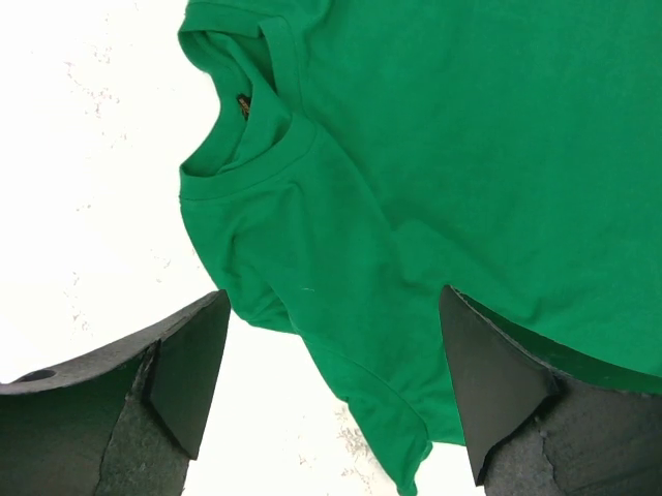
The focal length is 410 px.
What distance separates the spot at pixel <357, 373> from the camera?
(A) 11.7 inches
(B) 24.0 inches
(A) 11.7 inches

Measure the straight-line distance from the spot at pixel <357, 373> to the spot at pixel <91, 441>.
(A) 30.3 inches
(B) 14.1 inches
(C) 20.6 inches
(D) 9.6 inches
(D) 9.6 inches

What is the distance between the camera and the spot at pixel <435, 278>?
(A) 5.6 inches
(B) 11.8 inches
(B) 11.8 inches

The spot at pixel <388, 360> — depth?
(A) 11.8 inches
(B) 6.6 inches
(A) 11.8 inches

